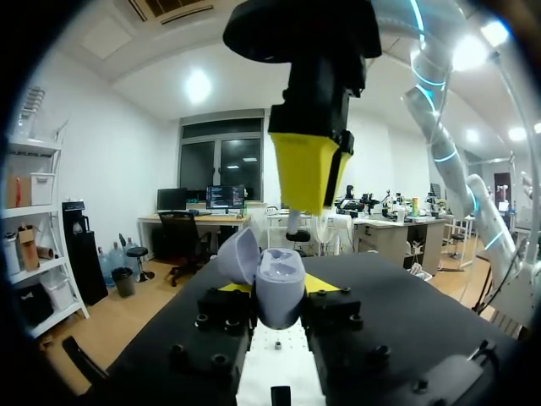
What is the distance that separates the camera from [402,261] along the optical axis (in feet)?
4.448

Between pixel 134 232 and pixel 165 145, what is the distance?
164.1 centimetres

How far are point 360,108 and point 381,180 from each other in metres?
1.293

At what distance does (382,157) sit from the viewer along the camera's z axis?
2685 millimetres

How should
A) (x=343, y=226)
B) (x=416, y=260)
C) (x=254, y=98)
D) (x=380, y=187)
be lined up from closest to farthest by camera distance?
(x=343, y=226) → (x=416, y=260) → (x=254, y=98) → (x=380, y=187)

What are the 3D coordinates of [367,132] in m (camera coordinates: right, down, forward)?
(1.557, -1.308, 2.652)

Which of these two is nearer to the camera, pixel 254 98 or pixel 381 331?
pixel 381 331

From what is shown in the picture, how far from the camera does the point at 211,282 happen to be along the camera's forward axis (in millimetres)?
446

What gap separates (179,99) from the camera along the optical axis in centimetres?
199.3

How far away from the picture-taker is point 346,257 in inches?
25.55

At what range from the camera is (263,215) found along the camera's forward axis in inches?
109.05

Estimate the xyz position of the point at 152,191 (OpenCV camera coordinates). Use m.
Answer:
(-2.100, -0.255, 2.420)

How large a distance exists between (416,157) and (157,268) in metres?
4.973

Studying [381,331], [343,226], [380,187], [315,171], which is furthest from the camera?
[380,187]

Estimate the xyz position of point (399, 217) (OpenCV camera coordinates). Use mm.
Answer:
(1154, 104, 1416)

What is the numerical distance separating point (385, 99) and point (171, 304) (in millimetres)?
3126

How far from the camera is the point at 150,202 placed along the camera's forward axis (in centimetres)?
237.5

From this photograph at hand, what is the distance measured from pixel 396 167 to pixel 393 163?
99mm

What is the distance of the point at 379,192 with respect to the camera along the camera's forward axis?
2718 mm

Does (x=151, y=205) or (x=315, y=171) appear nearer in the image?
(x=315, y=171)

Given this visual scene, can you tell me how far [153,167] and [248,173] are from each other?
1684 mm

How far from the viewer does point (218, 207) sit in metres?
2.440

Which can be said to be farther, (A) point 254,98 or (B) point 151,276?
(A) point 254,98
